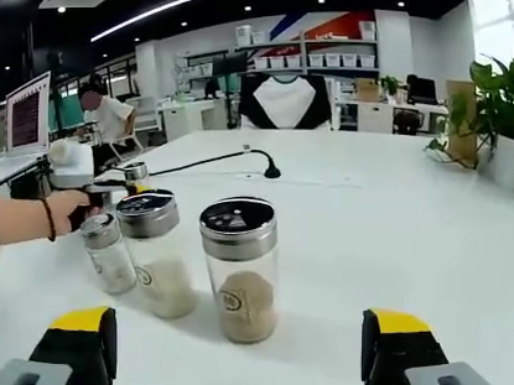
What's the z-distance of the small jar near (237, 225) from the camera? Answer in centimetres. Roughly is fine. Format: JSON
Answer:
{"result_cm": 16}
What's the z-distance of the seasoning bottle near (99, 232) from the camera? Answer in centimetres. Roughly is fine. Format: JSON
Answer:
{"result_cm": 24}
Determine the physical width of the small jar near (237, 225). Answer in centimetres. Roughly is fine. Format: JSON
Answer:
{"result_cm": 5}
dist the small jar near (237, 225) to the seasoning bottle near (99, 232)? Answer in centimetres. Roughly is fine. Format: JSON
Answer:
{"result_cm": 16}
